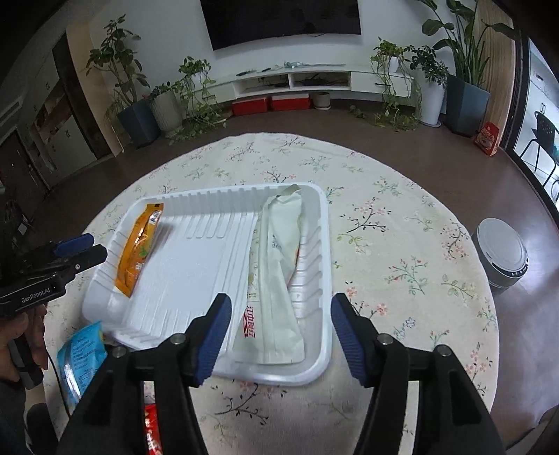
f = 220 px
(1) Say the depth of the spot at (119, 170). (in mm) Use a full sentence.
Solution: Along the camera's viewing axis, the spot at (119, 170) is 1712 millimeters out.
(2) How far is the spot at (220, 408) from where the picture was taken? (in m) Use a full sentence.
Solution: The estimated depth of the spot at (220, 408) from the camera is 0.133 meters.
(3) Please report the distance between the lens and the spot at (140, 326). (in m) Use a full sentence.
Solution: Seen from the camera, the spot at (140, 326) lies at a depth of 0.184 meters.
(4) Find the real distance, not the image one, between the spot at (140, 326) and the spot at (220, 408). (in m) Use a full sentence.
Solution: In the real scene, the spot at (140, 326) and the spot at (220, 408) are separated by 0.123 meters, point to point.
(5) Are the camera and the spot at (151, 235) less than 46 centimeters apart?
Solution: yes
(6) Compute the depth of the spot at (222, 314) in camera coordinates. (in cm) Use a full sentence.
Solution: The spot at (222, 314) has a depth from the camera of 9.4 centimeters.
